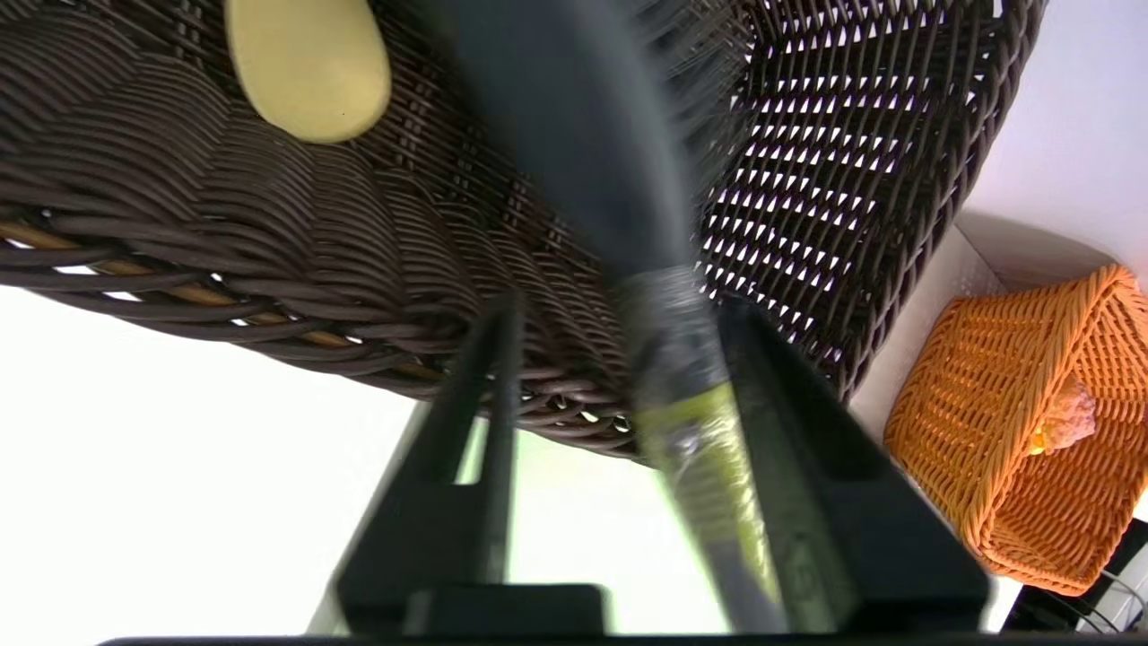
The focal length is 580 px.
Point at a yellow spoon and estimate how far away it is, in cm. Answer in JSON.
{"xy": [308, 55], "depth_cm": 15.6}
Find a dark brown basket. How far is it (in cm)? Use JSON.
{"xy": [320, 254], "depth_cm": 11.4}
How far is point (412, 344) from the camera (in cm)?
11.6
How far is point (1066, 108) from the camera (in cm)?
24.3
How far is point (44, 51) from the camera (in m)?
0.114
